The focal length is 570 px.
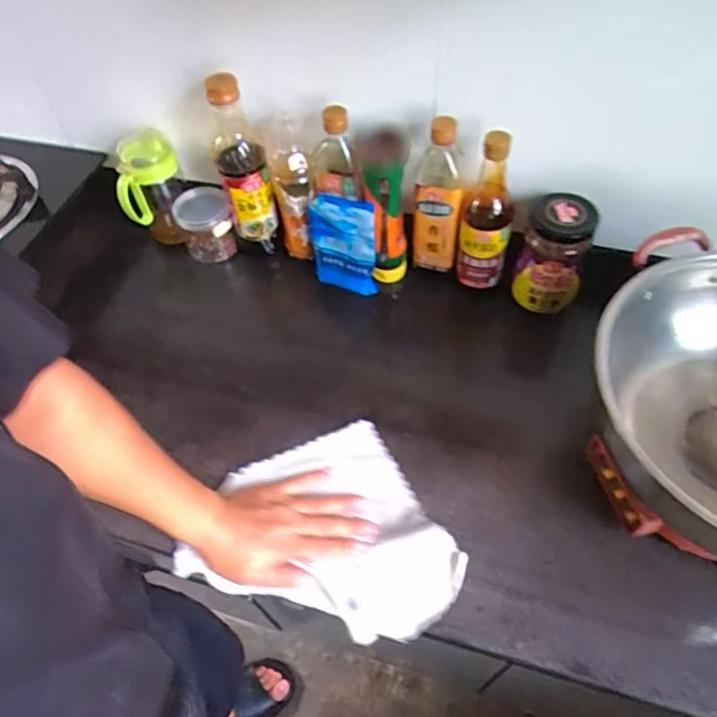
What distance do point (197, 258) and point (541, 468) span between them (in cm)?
60.5

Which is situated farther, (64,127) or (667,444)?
(64,127)

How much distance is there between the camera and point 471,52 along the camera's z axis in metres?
0.659

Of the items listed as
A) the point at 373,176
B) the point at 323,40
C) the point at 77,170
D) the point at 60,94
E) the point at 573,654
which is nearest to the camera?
the point at 573,654

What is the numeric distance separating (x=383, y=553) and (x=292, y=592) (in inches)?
4.20

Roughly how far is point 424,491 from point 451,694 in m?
0.779

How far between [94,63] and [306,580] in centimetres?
73.5

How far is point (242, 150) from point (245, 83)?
84mm

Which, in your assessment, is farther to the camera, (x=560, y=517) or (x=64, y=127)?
(x=64, y=127)

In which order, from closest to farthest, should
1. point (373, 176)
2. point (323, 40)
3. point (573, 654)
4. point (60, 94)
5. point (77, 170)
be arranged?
point (573, 654) → point (323, 40) → point (373, 176) → point (60, 94) → point (77, 170)

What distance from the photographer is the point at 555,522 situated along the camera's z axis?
2.111 ft

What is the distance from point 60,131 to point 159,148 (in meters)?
0.182

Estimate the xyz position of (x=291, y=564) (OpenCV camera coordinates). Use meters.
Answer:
(-0.072, 0.222, 0.614)

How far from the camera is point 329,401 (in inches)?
29.53

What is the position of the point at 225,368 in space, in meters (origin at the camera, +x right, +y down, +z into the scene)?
(-0.181, 0.013, 0.782)

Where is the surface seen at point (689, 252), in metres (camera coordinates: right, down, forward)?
(0.345, -0.110, 0.593)

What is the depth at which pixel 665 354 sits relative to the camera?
63.5 cm

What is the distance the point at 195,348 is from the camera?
0.811 metres

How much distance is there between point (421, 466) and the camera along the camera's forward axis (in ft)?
2.289

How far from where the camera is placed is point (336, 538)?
0.633 m

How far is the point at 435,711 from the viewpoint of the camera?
118.3 centimetres

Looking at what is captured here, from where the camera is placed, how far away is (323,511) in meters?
0.649

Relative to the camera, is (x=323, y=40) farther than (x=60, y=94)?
No
